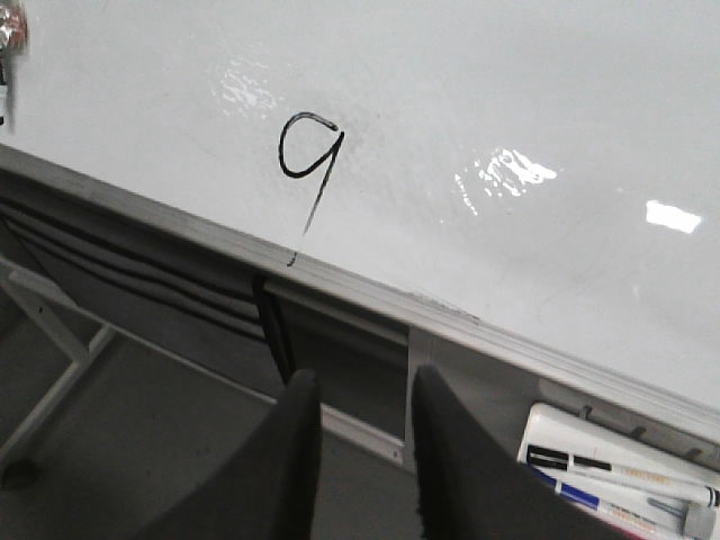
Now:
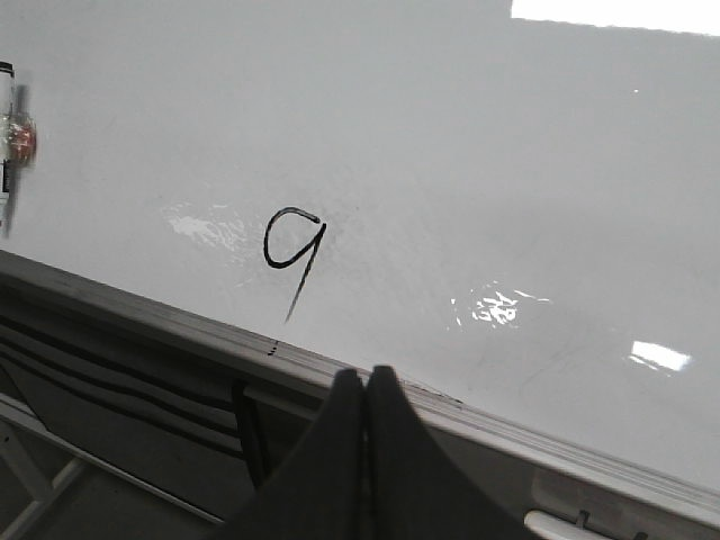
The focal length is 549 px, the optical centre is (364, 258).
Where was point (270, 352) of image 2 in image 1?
[289, 263]
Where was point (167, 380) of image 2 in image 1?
[188, 273]
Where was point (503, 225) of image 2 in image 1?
[535, 141]
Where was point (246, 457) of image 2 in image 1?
[269, 342]
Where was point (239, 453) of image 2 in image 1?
[261, 339]
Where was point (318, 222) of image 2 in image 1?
[336, 129]
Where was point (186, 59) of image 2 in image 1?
out of view
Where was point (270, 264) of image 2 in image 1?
[286, 173]
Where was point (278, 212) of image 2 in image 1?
[292, 116]
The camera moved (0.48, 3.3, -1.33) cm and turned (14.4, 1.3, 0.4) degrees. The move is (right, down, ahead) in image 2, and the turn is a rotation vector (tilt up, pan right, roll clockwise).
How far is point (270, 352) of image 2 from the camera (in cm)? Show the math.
Match in image 1: (289, 263)
Lens distortion: small
Without the rotation = (289, 263) rotated by (-14.4, -1.3, -0.4) degrees = (274, 405)
Shift in y = 405 − 352 = 53 px
Pixels from centre = 405 − 258 = 147 px
Depth = (focal length × move down − pixels from centre × move ahead) ÷ shift = (549 × 3.3 − 147 × (-1.33)) ÷ 53 = (1811.7 − (-195.51)) ÷ 53 = 2007.21 ÷ 53 = 37.9 cm
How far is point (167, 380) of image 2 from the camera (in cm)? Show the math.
Match in image 1: (188, 273)
Lens distortion: small
Without the rotation = (188, 273) rotated by (-14.4, -1.3, -0.4) degrees = (167, 417)
Shift in y = 417 − 380 = 37 px
Pixels from centre = 417 − 258 = 159 px
Depth = (focal length × move down − pixels from centre × move ahead) ÷ shift = (549 × 3.3 − 159 × (-1.33)) ÷ 37 = (1811.7 − (-211.47)) ÷ 37 = 2023.17 ÷ 37 = 54.7 cm
